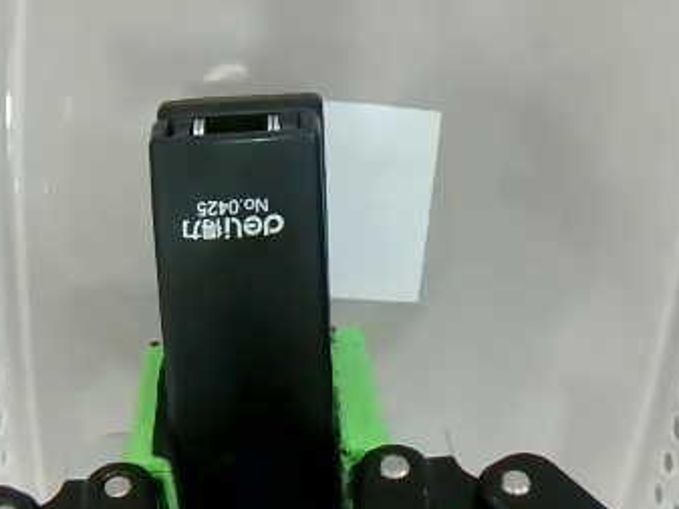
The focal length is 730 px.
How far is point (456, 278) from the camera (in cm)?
18.7
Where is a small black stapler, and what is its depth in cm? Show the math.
Position in the image: (242, 314)
Edge pixels: (162, 379), (333, 370)
Apparent size = √((333 − 162)² + (379 − 370)²) = 171 px
Physical size ≈ 2.8 cm
Depth = focal length × physical size ÷ apparent size = 730 × 2.8 ÷ 171 = 12.0 cm
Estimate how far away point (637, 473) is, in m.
0.20
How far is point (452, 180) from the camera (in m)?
0.18
